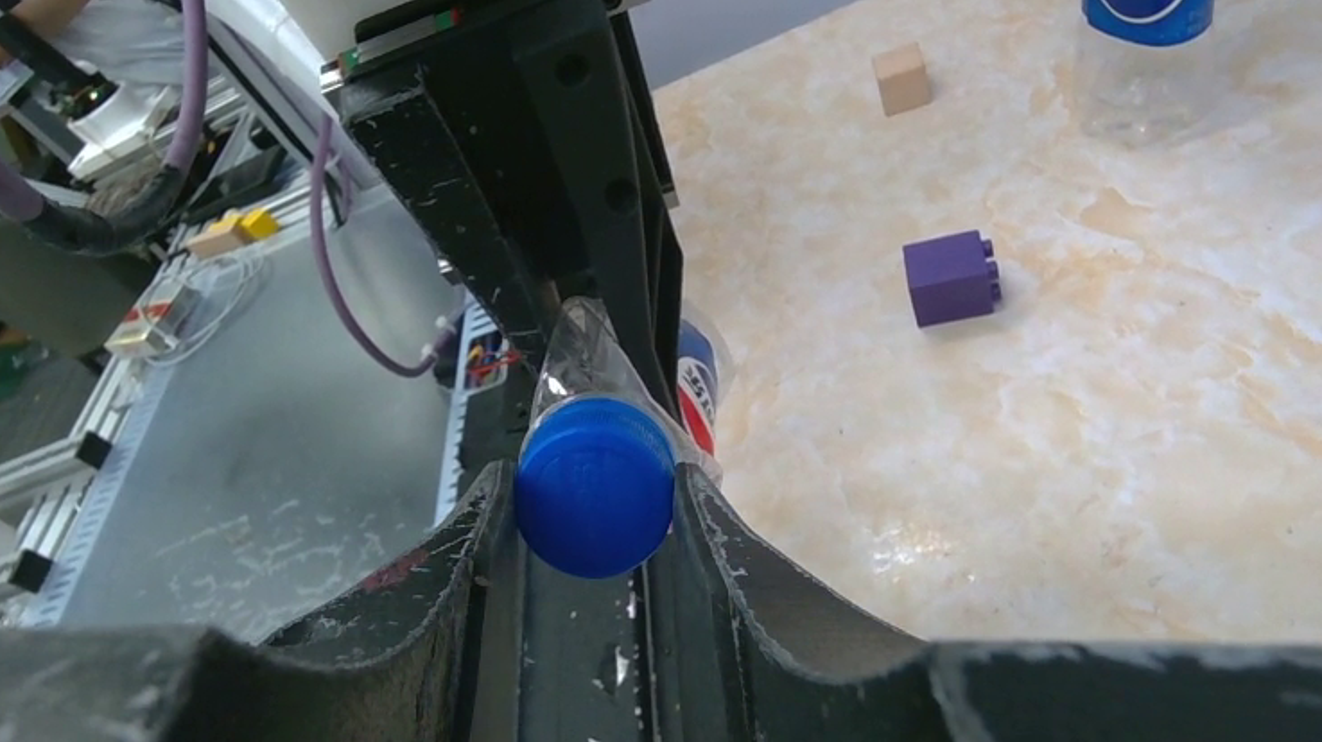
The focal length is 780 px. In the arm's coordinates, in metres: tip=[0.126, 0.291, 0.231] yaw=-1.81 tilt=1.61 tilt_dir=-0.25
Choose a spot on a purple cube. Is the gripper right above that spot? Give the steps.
Purple cube: pixel (953, 269)
Where the gripper would land: (602, 484)
Gap right in the image: about 0.108 m
Gap up in the image: about 0.216 m
Image right, in the arm's axes = (cos(yaw), sin(yaw)) = (cos(-1.81), sin(-1.81)) = (-0.237, -0.972)
Image up, in the arm's axes = (-sin(yaw), cos(yaw)) = (0.972, -0.237)
Move = gap right * image right + gap up * image up = 0.108 * (-0.237, -0.972) + 0.216 * (0.972, -0.237) = (0.184, -0.156) m
New position = tip + move = (0.126, 0.291) + (0.184, -0.156) = (0.310, 0.135) m
Distance to move = sqrt(0.184^2 + (-0.156)^2) = 0.241 m
Lined up (within 0.02 m)? 0.241 >= 0.02, so no
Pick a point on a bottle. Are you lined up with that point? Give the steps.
Bottle: pixel (1147, 86)
Where the gripper would land: (602, 484)
Gap right in the image: about 0.229 m
Gap up in the image: about 0.295 m
Image right, in the arm's axes = (cos(yaw), sin(yaw)) = (cos(-1.81), sin(-1.81)) = (-0.237, -0.972)
Image up, in the arm's axes = (-sin(yaw), cos(yaw)) = (0.972, -0.237)
Move = gap right * image right + gap up * image up = 0.229 * (-0.237, -0.972) + 0.295 * (0.972, -0.237) = (0.232, -0.293) m
New position = tip + move = (0.126, 0.291) + (0.232, -0.293) = (0.358, -0.002) m
Distance to move = sqrt(0.232^2 + (-0.293)^2) = 0.374 m
Lined up (within 0.02 m)? 0.374 >= 0.02, so no
